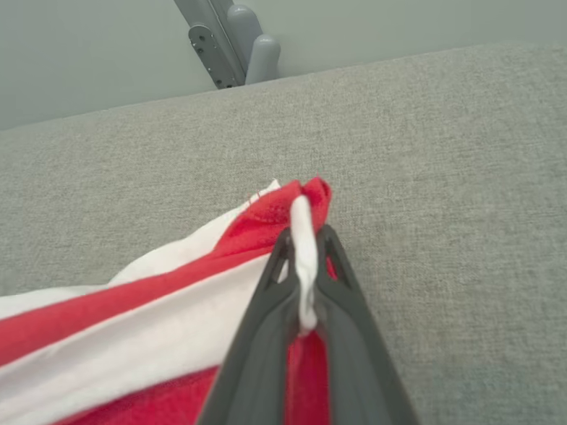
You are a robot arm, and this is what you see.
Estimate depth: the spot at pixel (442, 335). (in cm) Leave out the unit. 13.1
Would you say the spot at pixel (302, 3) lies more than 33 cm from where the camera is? yes
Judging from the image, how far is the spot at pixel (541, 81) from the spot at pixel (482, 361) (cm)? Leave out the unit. 14.8
